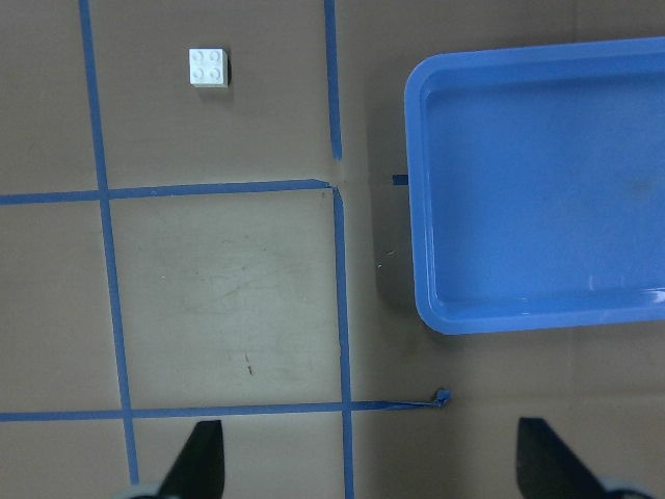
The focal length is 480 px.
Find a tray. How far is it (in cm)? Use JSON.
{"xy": [536, 142], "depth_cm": 47.9}
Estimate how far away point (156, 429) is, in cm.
53.0
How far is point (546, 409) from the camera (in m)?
0.52
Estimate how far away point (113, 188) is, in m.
0.50
